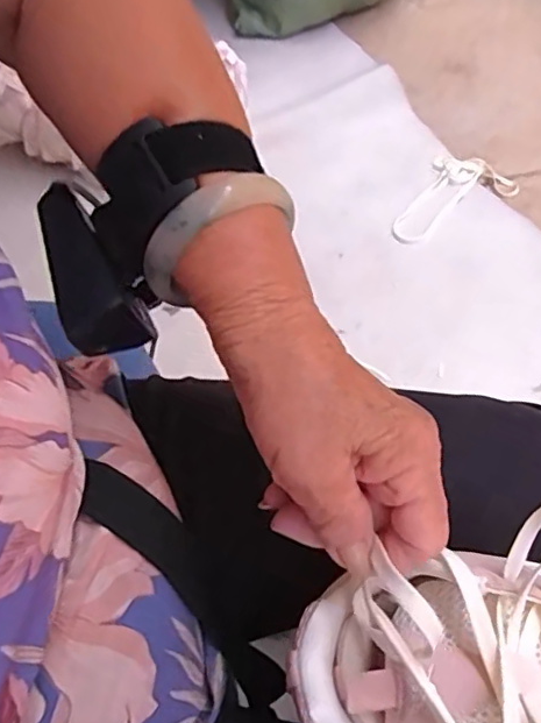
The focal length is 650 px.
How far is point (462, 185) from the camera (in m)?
1.054
